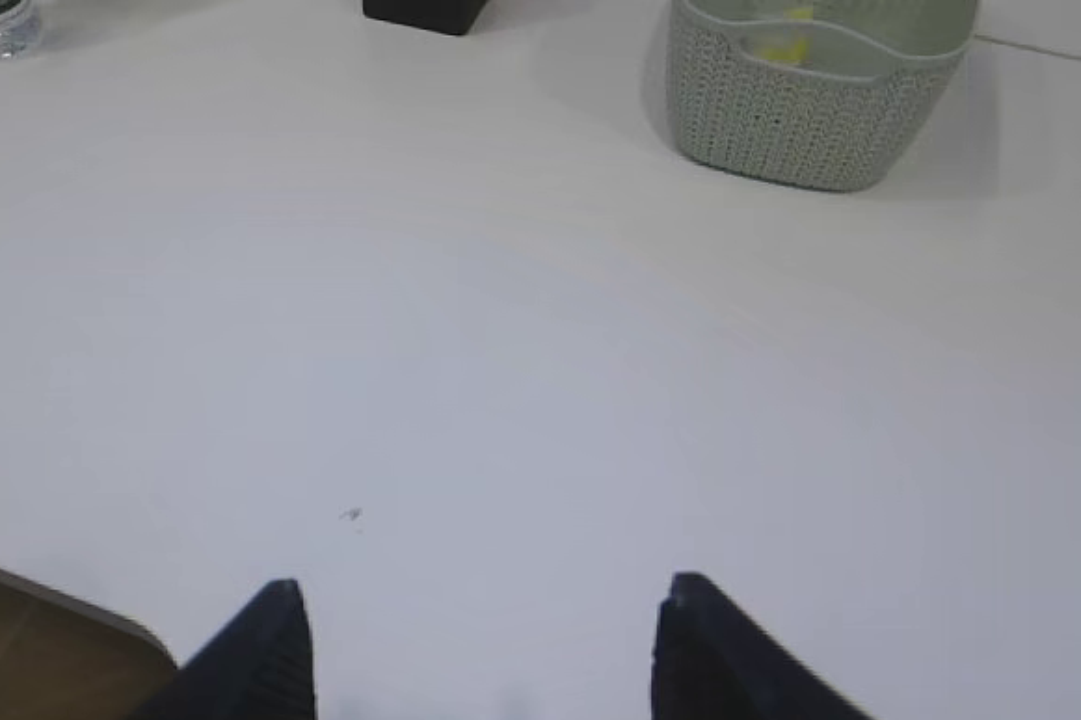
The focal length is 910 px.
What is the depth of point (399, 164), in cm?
52.6
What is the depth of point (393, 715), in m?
0.330
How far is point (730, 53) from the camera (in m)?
0.462
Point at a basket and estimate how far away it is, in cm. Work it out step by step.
Location: (810, 93)
Opposite edges: (668, 95), (938, 95)
Apparent size = 938 - 668 = 270 px
Real size ~ 13.6 cm
Distance from the camera = focal length * real size / apparent size = 910 * 13.6 / 270 = 45.8 cm
